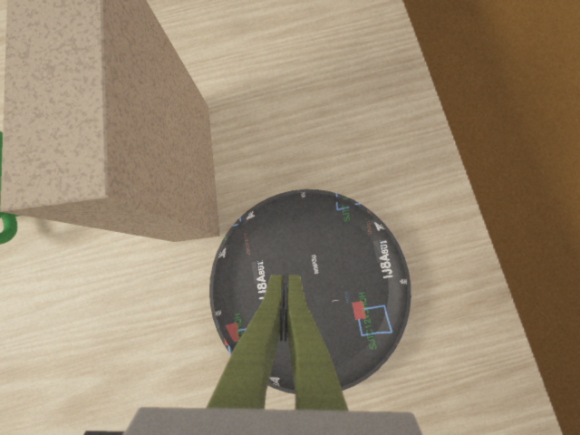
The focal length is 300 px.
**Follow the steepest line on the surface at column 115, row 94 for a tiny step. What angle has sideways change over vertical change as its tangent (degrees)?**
0

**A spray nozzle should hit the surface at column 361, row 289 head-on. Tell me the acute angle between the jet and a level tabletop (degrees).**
90

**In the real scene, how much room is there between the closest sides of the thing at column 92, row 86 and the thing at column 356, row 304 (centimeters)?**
1

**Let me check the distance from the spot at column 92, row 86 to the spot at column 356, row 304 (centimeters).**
24

